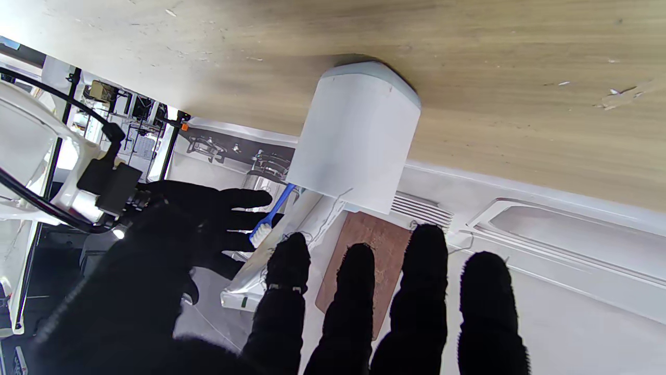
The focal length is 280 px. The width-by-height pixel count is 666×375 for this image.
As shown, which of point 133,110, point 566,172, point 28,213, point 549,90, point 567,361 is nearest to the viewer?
point 549,90

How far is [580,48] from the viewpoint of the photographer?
14.6 centimetres

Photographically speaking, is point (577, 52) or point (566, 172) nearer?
point (577, 52)

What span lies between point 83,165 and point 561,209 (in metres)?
0.613

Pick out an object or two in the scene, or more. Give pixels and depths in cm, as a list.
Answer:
- cup [358,135]: 22.4 cm

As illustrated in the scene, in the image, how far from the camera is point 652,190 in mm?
318

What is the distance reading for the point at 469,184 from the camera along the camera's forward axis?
1.711 ft

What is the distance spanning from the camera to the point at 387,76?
22.0 centimetres

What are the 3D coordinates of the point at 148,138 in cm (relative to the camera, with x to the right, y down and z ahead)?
(-269.0, -90.2, 425.8)

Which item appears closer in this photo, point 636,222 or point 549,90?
point 549,90

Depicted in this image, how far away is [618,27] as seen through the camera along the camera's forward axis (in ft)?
0.414

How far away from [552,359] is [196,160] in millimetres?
1100

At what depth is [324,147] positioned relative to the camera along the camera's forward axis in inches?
9.10

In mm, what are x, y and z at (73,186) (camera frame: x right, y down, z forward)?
(-216, -10, 239)

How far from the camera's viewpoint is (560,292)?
462 millimetres

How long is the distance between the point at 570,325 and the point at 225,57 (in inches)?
25.44

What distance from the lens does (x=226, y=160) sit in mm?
945

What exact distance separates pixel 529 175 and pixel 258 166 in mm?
664
